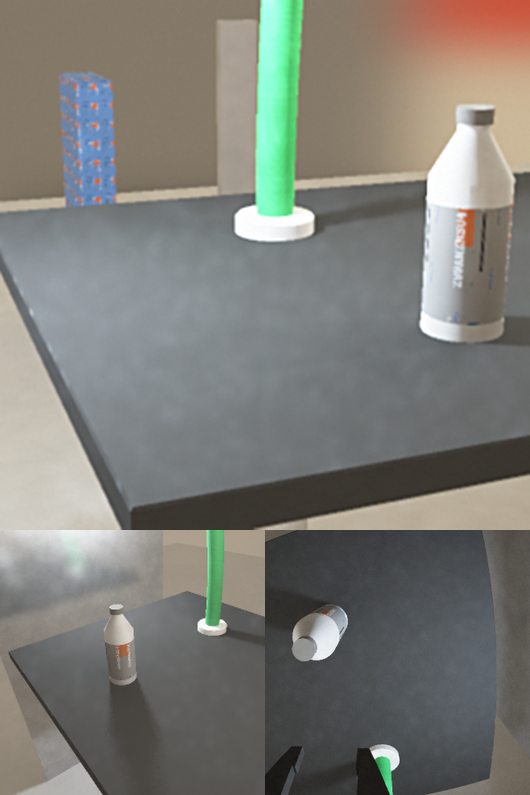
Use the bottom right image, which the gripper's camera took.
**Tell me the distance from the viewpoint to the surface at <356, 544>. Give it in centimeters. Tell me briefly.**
40 centimeters.

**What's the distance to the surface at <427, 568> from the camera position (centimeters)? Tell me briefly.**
About 43 centimeters.

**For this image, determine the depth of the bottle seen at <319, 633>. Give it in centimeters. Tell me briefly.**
Close to 30 centimeters.

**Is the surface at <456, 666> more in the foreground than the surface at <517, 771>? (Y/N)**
Y.

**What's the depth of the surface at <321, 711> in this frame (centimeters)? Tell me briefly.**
Roughly 52 centimeters from the viewpoint.

